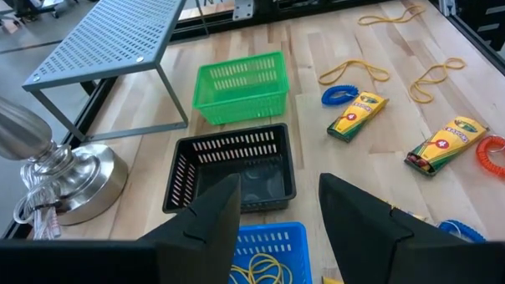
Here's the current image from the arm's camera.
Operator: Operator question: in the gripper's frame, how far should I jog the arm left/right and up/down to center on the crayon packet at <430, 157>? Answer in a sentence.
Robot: The gripper should go 199 mm right and 80 mm down.
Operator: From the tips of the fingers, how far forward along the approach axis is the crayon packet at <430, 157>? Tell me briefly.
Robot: 201 mm ahead.
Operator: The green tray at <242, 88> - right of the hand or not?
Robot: no
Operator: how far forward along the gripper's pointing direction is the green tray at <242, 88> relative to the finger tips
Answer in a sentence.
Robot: I'd say 410 mm.
